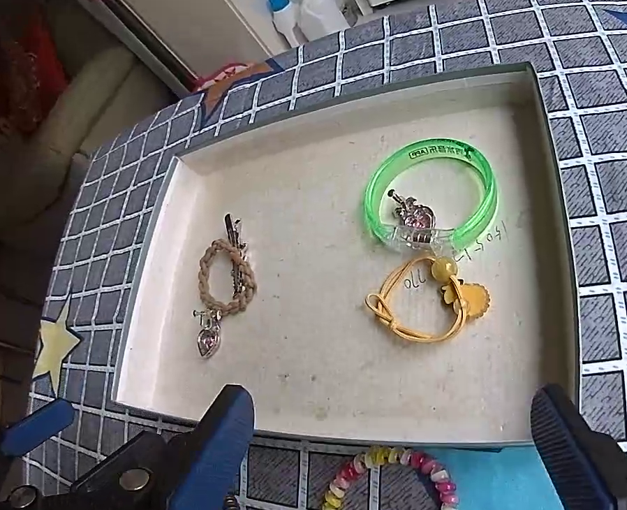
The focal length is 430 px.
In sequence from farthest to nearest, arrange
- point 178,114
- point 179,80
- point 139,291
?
point 179,80, point 178,114, point 139,291

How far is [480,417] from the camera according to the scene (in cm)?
18.0

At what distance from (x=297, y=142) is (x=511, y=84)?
0.16 metres

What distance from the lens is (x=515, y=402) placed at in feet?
0.57

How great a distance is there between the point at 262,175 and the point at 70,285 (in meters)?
0.28

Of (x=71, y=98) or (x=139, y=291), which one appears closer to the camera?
(x=139, y=291)

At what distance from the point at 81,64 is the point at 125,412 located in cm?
138.8

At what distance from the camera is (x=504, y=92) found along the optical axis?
23.4 cm

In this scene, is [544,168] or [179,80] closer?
[544,168]

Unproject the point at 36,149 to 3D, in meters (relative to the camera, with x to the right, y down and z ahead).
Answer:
(-0.796, -0.301, 1.008)

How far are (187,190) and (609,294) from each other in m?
0.32

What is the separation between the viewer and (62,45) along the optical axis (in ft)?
4.04

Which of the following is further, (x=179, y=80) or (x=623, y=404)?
(x=179, y=80)

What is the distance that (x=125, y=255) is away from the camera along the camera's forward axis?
0.40 meters

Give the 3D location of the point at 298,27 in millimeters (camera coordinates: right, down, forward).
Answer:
(-72, -703, 1206)

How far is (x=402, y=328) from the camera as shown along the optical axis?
20.8 centimetres

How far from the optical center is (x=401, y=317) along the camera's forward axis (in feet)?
0.72

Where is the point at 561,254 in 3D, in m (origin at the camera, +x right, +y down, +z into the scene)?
(0.119, -0.001, 0.184)

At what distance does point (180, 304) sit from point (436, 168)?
208 millimetres

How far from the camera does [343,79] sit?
33.3cm

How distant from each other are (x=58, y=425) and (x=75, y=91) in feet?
3.72

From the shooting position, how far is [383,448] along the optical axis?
194 mm

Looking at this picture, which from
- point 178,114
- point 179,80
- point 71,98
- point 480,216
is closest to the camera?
point 480,216
